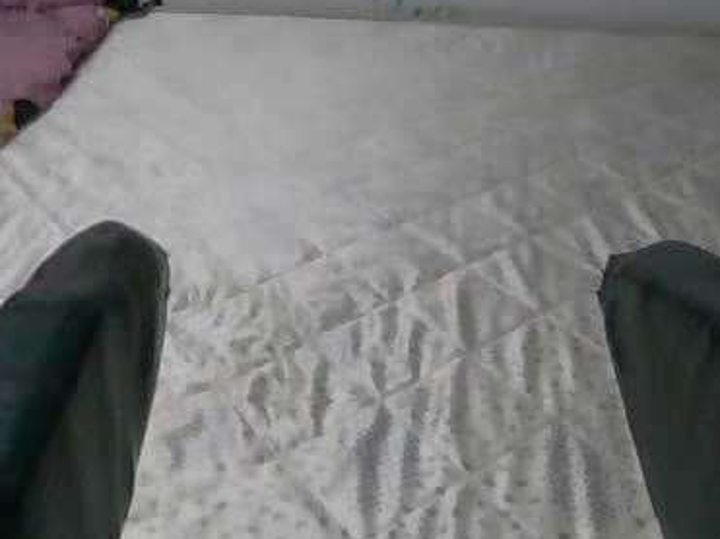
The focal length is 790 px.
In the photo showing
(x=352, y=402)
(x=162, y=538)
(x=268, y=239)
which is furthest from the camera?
(x=268, y=239)

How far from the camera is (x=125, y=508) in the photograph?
0.294ft

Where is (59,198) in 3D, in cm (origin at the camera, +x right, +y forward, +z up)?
(-33.5, 86.2, 7.8)

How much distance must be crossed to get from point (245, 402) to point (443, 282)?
230 mm

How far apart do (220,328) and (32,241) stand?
0.253 m

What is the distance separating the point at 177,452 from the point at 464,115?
629 mm

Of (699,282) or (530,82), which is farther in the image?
(530,82)

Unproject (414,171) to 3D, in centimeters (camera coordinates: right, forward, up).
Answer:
(6.2, 91.2, 11.3)

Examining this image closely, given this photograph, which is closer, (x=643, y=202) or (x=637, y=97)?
(x=643, y=202)

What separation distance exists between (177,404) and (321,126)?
1.602 feet

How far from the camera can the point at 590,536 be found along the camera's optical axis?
1.742ft

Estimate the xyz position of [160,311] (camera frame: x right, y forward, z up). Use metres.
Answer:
(-0.025, 0.099, -0.005)

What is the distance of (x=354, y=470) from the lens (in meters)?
0.569

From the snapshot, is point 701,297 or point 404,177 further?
point 404,177

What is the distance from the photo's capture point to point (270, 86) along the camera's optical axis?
110.6 cm

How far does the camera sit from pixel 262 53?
1198 mm

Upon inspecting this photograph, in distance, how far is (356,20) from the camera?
131.9cm

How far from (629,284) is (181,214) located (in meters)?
0.775

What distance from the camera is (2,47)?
1118mm

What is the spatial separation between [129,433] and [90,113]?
40.49 inches

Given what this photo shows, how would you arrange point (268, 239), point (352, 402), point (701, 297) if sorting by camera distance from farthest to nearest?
point (268, 239)
point (352, 402)
point (701, 297)

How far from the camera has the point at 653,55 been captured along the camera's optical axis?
120.9 cm

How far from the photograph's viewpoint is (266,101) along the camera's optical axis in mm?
1064
